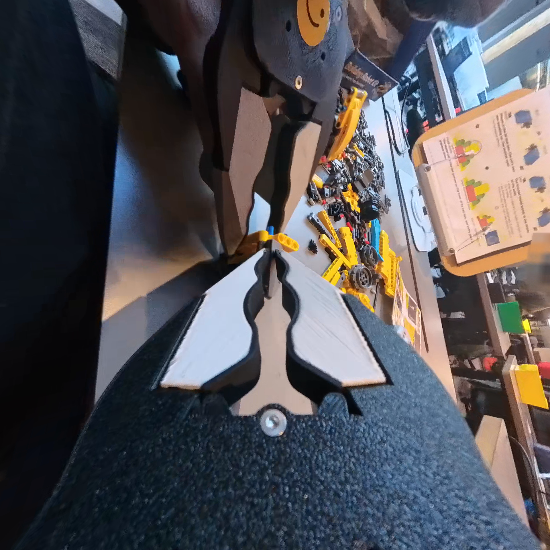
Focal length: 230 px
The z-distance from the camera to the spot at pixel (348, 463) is 4.5 cm.
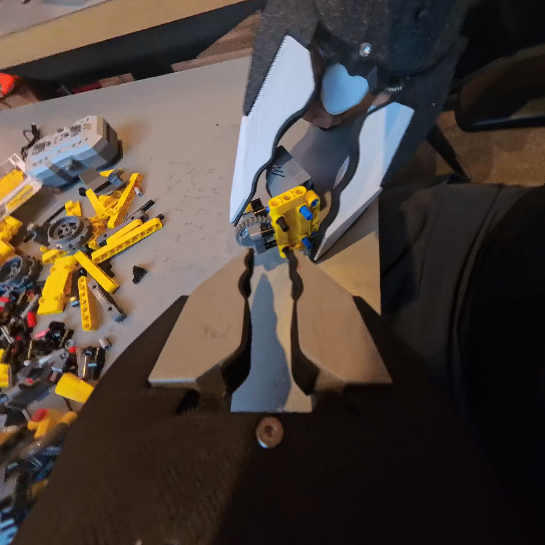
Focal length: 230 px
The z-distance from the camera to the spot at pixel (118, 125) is 32.1 cm.
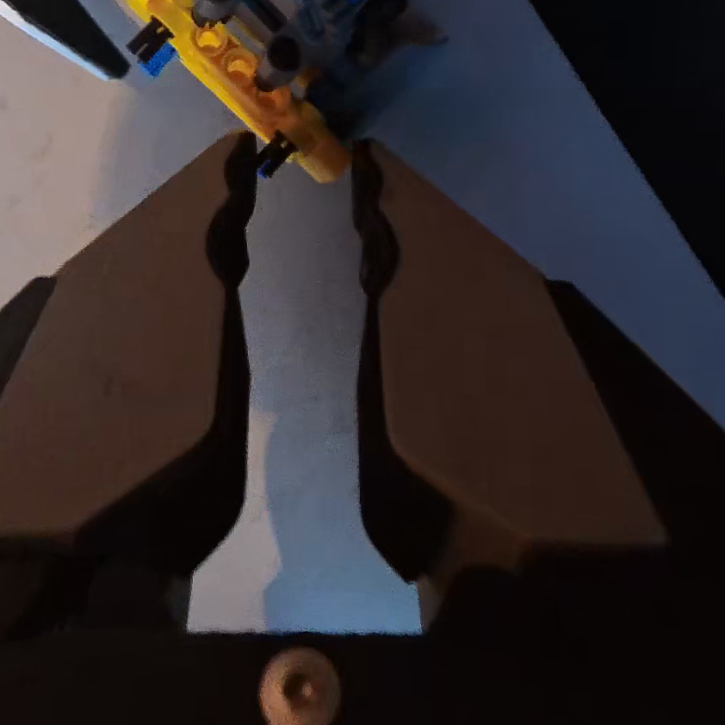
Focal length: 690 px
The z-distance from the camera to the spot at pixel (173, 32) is 11.8 cm.
